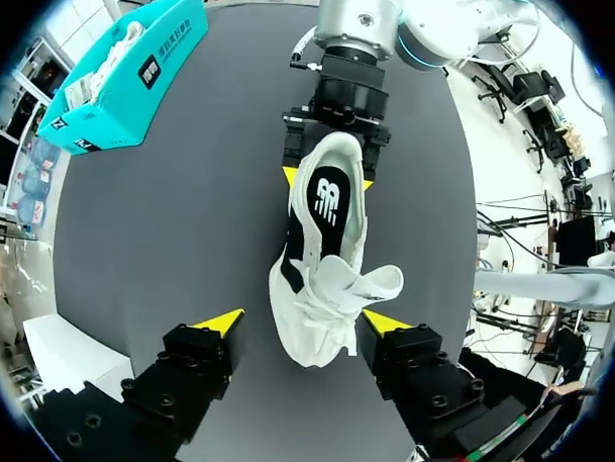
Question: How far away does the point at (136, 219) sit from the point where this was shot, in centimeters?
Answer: 27.4

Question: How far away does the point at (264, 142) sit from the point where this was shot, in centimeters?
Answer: 31.4

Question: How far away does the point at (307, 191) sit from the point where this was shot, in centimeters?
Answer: 27.4

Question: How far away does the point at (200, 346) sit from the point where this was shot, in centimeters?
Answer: 6.3

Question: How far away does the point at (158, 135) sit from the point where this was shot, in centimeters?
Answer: 29.1

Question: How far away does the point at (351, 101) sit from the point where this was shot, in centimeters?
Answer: 15.7

